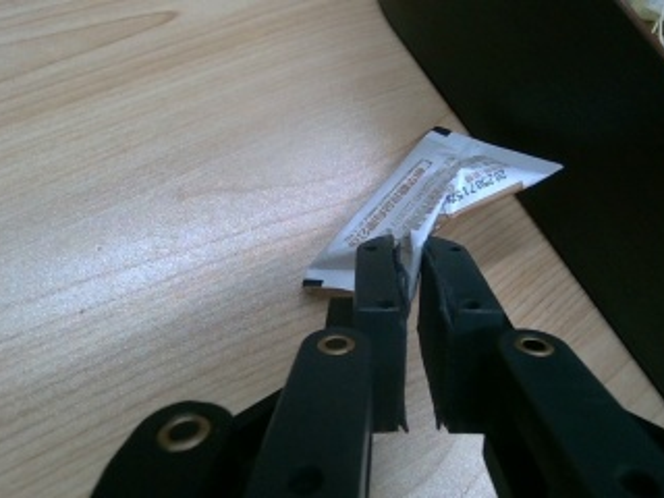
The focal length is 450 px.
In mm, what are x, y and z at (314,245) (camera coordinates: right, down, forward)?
(-5, -1, 128)

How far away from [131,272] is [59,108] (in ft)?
0.170

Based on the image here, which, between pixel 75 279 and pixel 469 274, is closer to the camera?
pixel 469 274

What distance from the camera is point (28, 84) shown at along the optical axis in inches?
5.12

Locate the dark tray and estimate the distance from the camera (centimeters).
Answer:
(588, 156), 11.1 centimeters

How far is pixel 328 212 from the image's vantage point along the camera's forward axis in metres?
0.132

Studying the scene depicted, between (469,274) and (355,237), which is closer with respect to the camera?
(469,274)

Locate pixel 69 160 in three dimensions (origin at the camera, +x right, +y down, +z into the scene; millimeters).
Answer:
(-70, -24, 126)

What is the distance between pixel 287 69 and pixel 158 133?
0.045 meters

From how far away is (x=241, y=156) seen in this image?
0.133 meters

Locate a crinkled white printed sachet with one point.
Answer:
[422,196]

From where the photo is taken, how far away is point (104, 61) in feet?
0.445

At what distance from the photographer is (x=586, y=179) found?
11.5cm

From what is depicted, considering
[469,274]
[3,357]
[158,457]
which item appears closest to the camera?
[158,457]

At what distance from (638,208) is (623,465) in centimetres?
8.2

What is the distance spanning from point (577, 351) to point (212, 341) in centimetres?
10.5

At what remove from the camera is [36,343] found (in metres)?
0.111

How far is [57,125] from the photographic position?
0.128m

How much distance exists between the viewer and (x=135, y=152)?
0.423 feet
